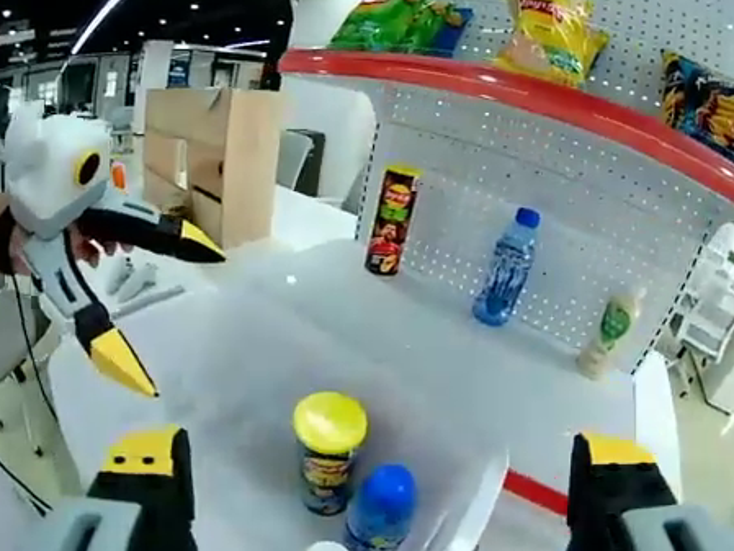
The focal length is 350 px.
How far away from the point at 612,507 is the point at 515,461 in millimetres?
343

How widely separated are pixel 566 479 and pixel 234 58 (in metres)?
6.737

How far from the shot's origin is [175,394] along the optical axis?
0.421 metres

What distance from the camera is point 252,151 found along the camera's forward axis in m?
0.927

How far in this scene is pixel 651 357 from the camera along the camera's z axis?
0.823m

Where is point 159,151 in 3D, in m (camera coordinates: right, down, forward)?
(-0.853, -0.498, 1.156)

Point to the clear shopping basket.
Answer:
[257,368]

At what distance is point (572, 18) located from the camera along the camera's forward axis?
11.21 inches

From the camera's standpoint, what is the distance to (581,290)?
544mm

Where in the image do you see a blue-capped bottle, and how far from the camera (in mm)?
[381, 509], 244 mm

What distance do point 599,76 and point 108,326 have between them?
704mm

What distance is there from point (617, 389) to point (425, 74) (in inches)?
22.27

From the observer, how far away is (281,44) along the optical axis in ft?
11.006

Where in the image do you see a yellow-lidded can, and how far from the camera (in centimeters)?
[329,450], 27.8 centimeters

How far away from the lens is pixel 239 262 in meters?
0.949

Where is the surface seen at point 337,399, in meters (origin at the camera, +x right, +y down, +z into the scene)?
(-0.030, 0.123, 0.326)

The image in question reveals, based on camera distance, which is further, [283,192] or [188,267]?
[283,192]

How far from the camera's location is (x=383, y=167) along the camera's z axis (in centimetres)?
73.0

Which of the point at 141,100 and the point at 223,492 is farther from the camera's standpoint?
the point at 141,100

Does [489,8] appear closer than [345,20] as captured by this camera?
No
